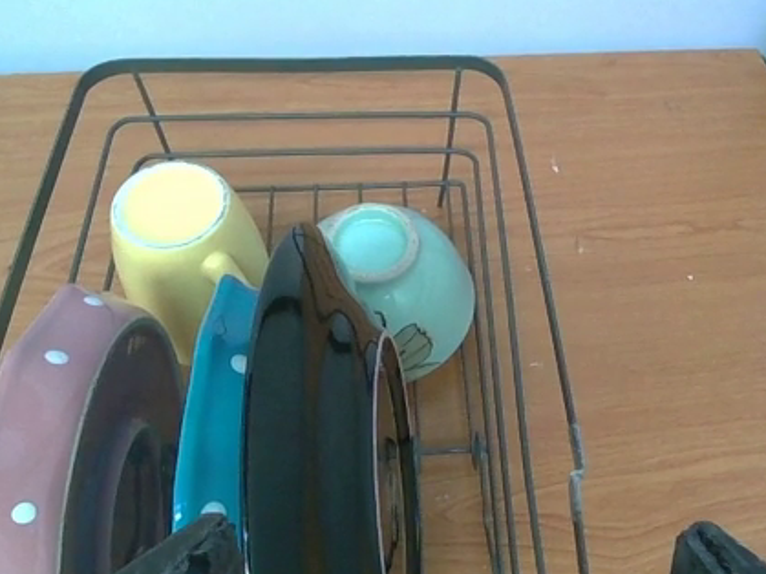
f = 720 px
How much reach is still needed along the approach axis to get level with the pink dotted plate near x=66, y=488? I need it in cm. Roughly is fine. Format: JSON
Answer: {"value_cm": 9}
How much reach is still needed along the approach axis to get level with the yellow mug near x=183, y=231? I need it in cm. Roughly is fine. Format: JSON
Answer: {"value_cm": 25}
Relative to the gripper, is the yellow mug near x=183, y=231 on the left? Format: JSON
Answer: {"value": true}
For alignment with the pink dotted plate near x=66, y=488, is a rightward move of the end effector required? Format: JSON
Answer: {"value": false}
